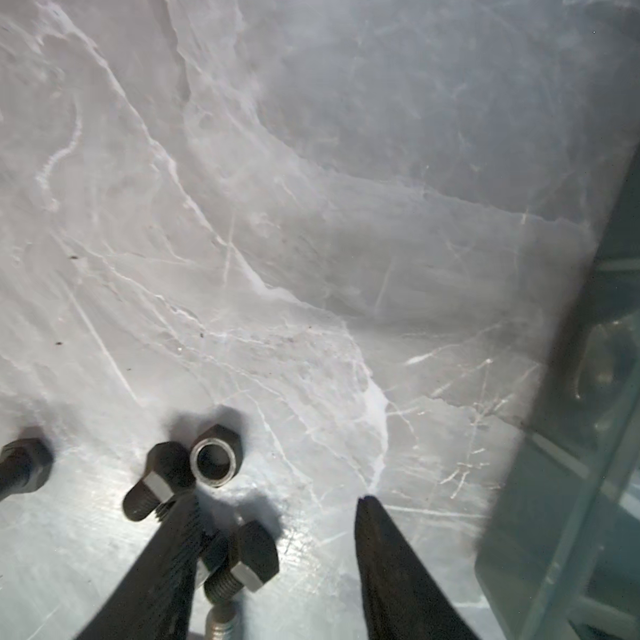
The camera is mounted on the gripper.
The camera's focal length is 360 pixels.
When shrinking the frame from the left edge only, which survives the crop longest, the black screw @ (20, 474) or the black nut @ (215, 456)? The black nut
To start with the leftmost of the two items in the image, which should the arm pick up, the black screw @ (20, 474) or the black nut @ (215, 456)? The black screw
